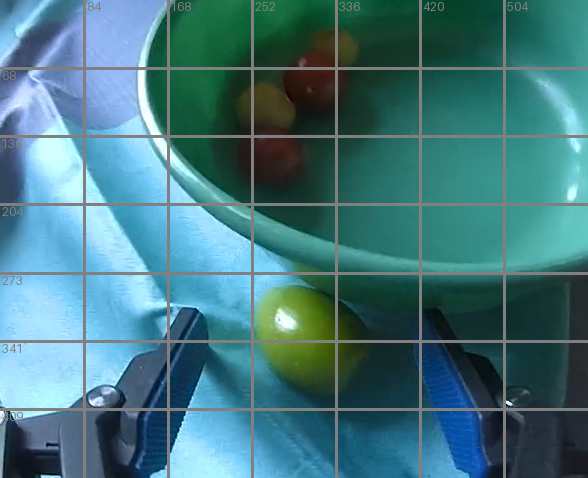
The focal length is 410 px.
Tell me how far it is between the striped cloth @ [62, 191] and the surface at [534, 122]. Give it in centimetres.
Around 22.4 centimeters, point to point.
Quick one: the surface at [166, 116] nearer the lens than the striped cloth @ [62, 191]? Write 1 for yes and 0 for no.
1
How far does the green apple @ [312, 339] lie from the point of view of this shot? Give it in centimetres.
Approximately 12.5 centimeters.
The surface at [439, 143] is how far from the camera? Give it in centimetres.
Depth: 17.7 centimeters.
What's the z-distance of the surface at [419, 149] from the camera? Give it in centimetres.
I'd say 17.7 centimeters.
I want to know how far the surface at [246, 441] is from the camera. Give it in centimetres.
Roughly 12.6 centimeters from the viewpoint.
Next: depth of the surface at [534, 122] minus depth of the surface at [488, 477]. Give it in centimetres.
10.7 centimeters farther.
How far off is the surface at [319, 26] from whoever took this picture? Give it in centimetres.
20.3 centimeters or so.
